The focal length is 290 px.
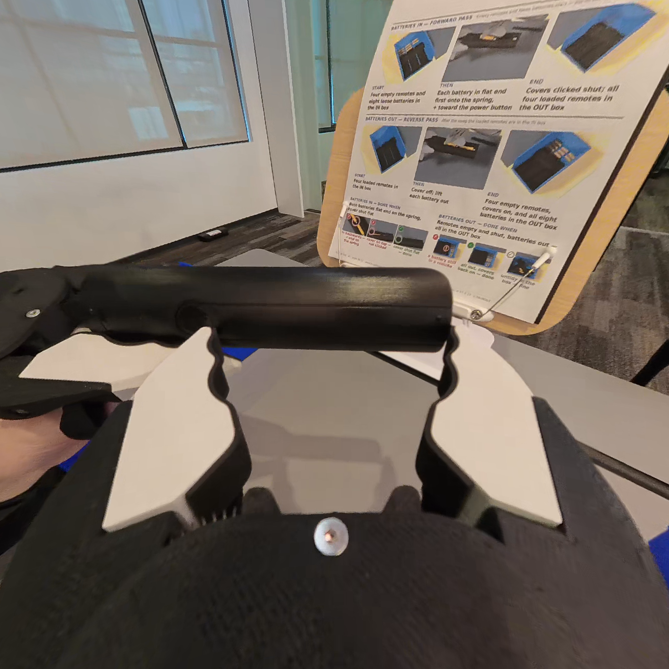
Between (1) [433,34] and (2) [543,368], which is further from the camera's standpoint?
(2) [543,368]

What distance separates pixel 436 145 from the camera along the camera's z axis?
0.33 meters

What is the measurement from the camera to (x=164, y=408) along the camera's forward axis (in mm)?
81

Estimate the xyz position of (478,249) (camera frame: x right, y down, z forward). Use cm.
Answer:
(16.4, -9.6, 32.4)

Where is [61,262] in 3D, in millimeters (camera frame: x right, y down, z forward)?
(-2050, -543, 2177)

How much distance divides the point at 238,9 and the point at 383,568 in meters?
3.82

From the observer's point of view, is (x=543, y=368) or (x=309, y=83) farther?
(x=309, y=83)

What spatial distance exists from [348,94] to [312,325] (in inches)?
197.42

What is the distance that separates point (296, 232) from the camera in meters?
3.05

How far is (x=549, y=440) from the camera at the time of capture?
71 mm

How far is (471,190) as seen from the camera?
1.043 ft

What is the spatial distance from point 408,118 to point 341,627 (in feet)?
1.42

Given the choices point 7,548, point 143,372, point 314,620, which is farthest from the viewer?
point 7,548

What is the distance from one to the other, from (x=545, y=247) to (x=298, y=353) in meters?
0.36

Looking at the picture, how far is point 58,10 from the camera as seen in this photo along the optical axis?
181.3cm

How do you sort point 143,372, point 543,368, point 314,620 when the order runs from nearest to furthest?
point 314,620 → point 143,372 → point 543,368

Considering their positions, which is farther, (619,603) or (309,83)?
(309,83)

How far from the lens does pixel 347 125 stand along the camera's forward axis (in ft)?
1.28

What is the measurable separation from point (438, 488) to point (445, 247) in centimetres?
32.7

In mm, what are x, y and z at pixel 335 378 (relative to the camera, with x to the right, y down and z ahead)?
(2, 67, 443)

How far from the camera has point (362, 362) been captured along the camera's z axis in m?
0.47

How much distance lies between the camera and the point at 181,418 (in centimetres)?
7.8

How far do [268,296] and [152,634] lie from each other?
10.8 cm
